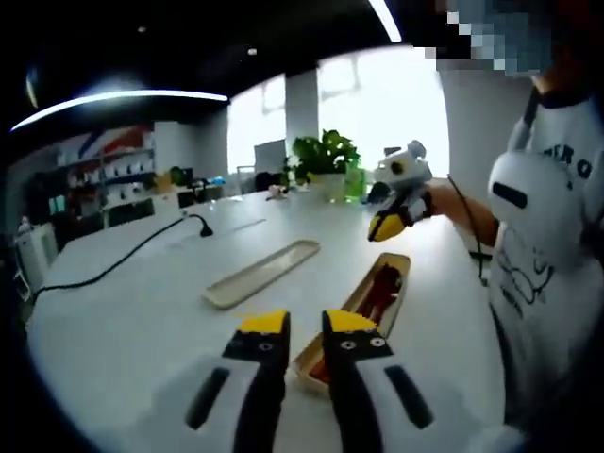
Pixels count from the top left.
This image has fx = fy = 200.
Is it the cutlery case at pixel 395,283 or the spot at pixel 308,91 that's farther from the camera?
The spot at pixel 308,91
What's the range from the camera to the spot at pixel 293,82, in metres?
2.710 metres
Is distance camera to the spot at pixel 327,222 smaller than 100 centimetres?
Yes
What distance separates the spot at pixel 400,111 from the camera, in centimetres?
201.5 centimetres
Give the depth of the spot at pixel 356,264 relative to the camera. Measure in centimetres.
31.6 centimetres
